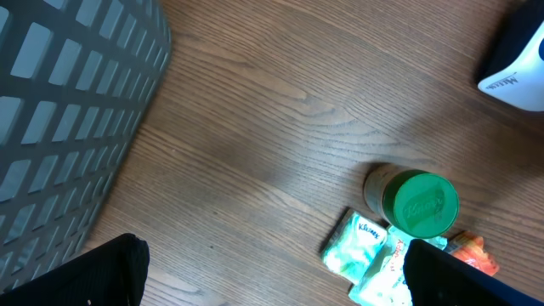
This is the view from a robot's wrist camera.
Am I right that the jar seen at 410,195 is wider than 3 cm?
yes
What's the z-distance of the jar seen at 410,195 from the camera, in centimeters?
I'd say 26.5 cm.
